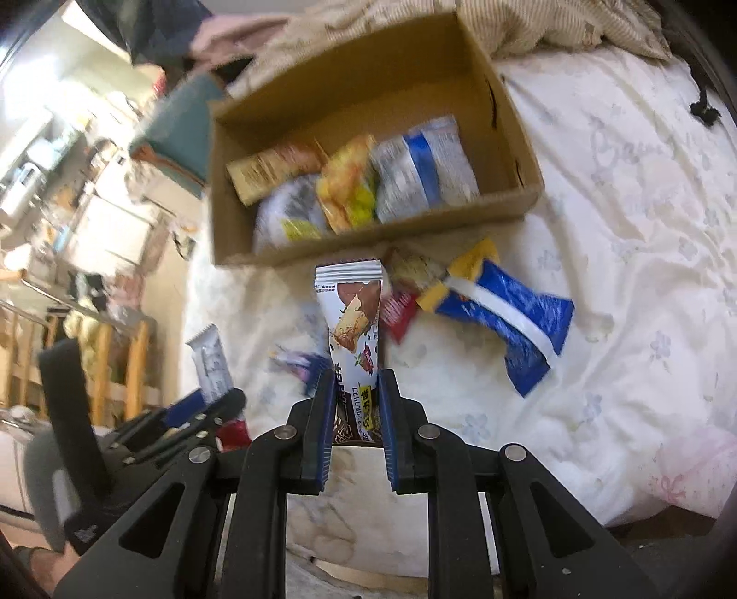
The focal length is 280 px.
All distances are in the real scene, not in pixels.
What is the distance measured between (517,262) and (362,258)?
0.144m

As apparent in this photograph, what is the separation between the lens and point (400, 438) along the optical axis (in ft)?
0.252

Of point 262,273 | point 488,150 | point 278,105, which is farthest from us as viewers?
point 262,273

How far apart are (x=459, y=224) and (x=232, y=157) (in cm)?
25.5

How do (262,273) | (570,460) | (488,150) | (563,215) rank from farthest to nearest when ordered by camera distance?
(262,273) > (488,150) > (563,215) > (570,460)

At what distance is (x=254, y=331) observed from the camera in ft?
1.010

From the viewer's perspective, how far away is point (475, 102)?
21.8cm

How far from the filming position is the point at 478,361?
7.65 inches

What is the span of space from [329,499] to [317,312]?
17.7 centimetres

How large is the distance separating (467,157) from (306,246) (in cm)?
17.5

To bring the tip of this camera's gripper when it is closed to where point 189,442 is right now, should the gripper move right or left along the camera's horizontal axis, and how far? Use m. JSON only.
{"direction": "left", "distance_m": 0.098}

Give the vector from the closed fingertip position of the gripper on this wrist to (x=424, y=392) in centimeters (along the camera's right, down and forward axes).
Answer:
(5.0, 2.9, 7.7)

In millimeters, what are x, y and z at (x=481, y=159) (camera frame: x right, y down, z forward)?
(119, -140, 226)

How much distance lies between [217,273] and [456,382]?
0.360 m

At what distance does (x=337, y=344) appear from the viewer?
4.41 inches

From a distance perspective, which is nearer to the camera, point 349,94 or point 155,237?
point 349,94

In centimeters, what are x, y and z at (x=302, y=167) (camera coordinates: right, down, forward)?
(-5.9, -15.2, 28.0)

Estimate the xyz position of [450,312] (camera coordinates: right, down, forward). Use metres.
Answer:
(0.064, 0.004, 0.188)

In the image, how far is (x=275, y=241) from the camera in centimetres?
26.5

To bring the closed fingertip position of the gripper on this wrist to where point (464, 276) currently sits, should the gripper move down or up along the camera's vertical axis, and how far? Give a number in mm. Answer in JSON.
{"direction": "up", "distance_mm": 58}

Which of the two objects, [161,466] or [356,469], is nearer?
[161,466]

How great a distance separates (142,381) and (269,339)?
1369 millimetres

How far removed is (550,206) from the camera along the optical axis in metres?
0.190

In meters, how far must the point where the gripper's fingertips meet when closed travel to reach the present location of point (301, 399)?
0.144

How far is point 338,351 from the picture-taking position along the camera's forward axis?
112mm

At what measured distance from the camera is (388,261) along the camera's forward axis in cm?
25.8
